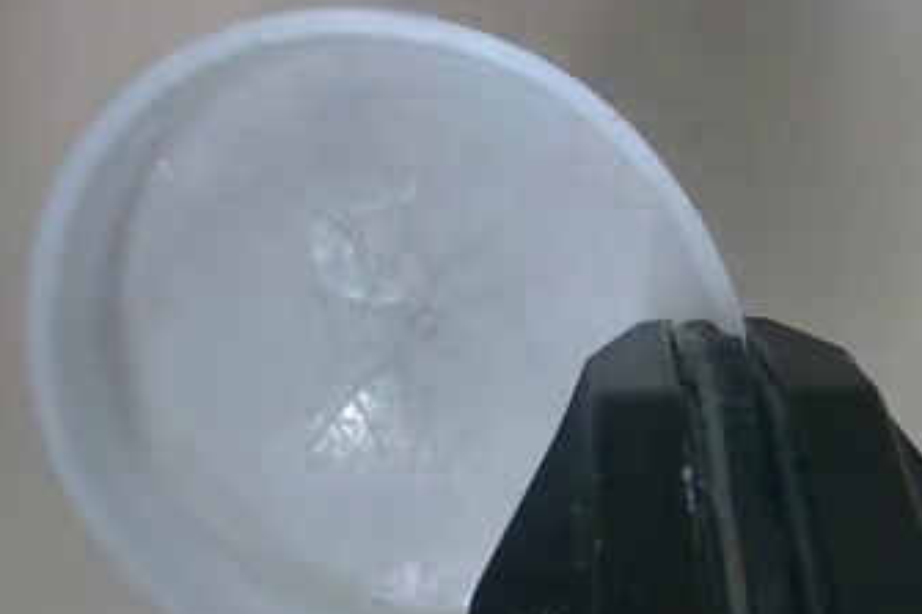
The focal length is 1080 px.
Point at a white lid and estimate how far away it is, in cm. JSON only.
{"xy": [342, 251], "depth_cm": 11.2}
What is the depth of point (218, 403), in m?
0.114
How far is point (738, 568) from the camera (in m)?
0.062
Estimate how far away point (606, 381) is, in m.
0.077
